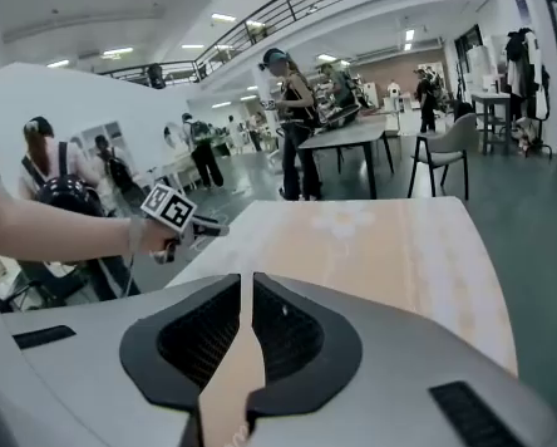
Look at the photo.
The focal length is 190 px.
Find the tablecloth and give the pixel. Return JSON.

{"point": [374, 240]}

